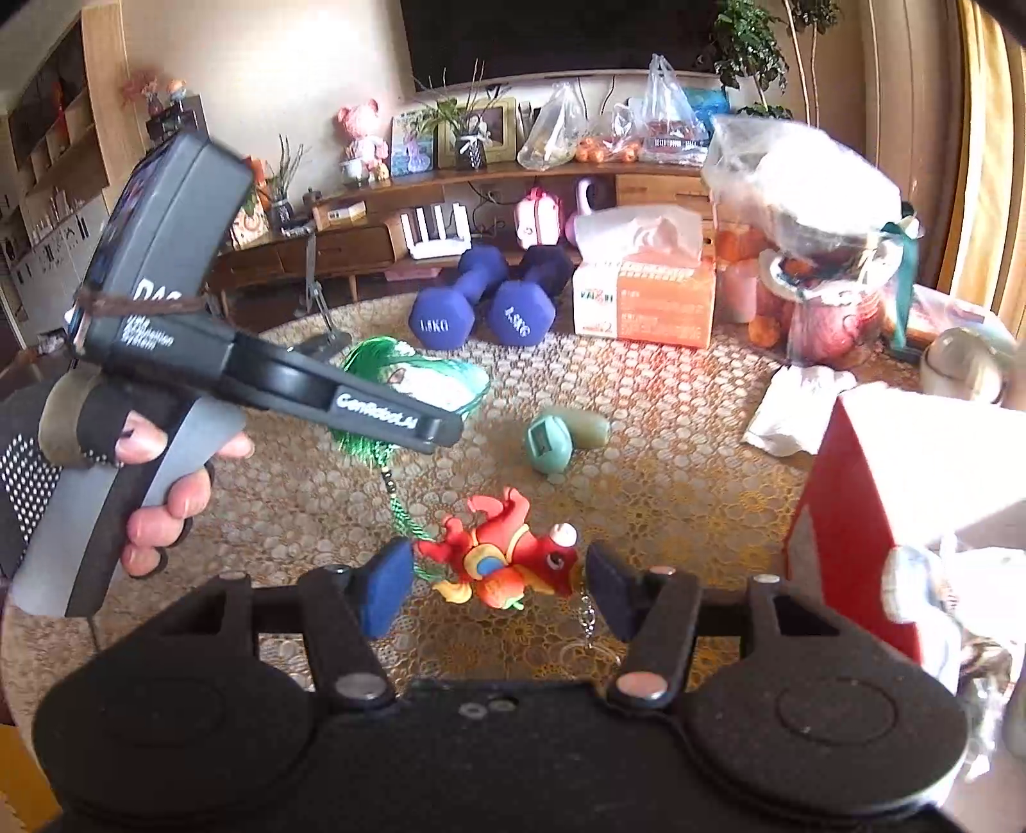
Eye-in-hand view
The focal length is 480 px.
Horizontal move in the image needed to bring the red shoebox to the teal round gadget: left.
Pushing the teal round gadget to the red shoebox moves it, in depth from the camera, closer
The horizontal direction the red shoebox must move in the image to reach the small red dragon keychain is left.
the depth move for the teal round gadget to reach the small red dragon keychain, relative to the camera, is closer
